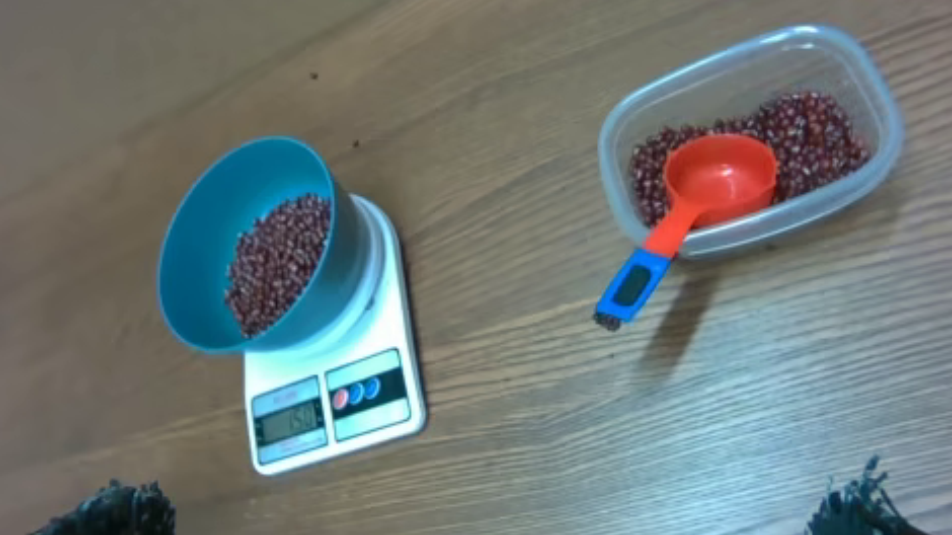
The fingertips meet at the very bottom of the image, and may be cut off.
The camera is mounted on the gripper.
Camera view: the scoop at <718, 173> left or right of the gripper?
right
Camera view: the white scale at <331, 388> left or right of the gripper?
left
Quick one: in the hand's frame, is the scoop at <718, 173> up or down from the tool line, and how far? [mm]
36 millimetres down
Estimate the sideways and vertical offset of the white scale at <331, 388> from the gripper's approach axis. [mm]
128 millimetres to the left and 210 millimetres down
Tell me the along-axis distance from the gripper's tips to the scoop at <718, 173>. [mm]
329 millimetres
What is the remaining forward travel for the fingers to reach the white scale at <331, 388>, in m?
0.351 metres
